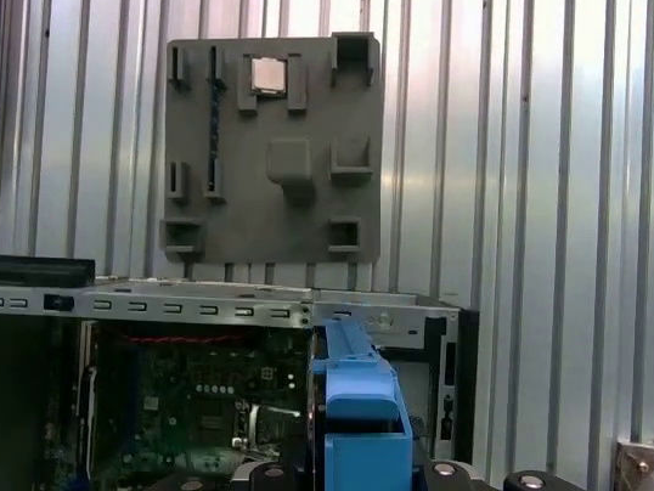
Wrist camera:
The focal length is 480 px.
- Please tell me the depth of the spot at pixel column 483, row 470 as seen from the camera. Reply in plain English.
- The z-distance from the camera to the spot at pixel column 483, row 470 is 0.457 m.
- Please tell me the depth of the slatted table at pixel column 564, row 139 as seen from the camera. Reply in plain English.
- The z-distance from the camera to the slatted table at pixel column 564, row 139 is 0.475 m.
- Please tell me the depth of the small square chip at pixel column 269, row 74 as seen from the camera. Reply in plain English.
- The z-distance from the camera to the small square chip at pixel column 269, row 74 is 0.458 m.
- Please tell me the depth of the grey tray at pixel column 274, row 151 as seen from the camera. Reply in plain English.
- The z-distance from the camera to the grey tray at pixel column 274, row 151 is 0.325 m.
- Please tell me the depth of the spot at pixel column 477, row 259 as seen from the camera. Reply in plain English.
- The z-distance from the camera to the spot at pixel column 477, row 259 is 0.468 m.
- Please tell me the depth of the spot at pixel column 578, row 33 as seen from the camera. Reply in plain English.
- The z-distance from the camera to the spot at pixel column 578, row 33 is 0.475 m.
